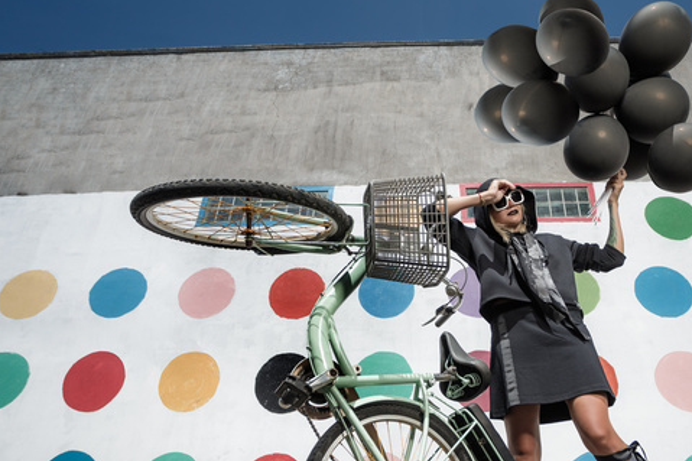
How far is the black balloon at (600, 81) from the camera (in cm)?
227.3
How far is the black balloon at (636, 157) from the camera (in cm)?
245.7
